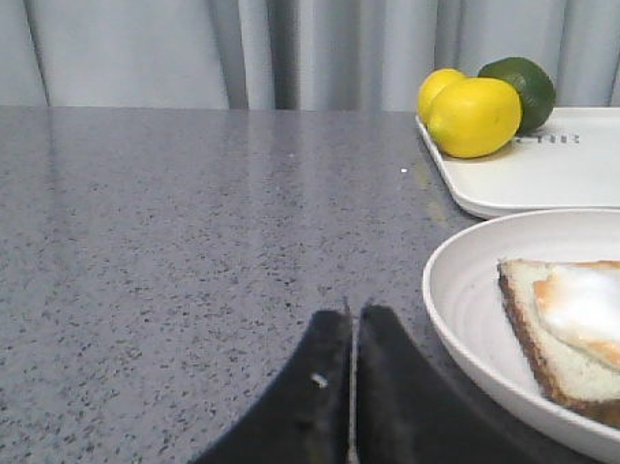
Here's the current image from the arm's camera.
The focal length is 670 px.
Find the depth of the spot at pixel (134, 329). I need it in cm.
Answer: 31.0 centimeters.
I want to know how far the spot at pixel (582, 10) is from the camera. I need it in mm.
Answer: 663 millimeters.
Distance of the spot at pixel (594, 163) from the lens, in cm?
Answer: 52.6 centimeters.
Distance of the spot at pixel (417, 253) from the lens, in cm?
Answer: 37.9 centimeters.
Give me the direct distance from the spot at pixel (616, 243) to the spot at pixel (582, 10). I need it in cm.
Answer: 40.1 centimeters.
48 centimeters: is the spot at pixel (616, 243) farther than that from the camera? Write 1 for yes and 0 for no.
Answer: 0
